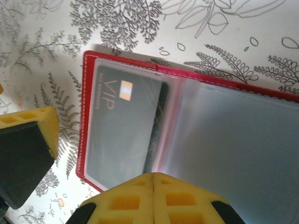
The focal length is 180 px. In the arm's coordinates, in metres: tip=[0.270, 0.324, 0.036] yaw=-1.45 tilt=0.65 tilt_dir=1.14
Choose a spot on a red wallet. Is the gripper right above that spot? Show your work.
Red wallet: at (87, 93)
Going straight down, the gripper lands at: (171, 166)
Error right in the picture ≈ -0.069 m
Error up in the picture ≈ 0.045 m
Picture right, in the arm's axes = (cos(yaw), sin(yaw)) = (cos(-1.45), sin(-1.45)) = (0.121, -0.993)
Picture up, in the arm's axes = (-sin(yaw), cos(yaw)) = (0.993, 0.121)
Move = error right · picture right + error up · picture up = -0.069 · (0.121, -0.993) + 0.045 · (0.993, 0.121) = (0.036, 0.074) m
Target = tip + move = (0.270, 0.324) + (0.036, 0.074) = (0.306, 0.398) m
Length of the move = √(0.036² + 0.074²) = 0.082 m
Lined up (within 0.02 m)? 0.082 ≥ 0.02, so no
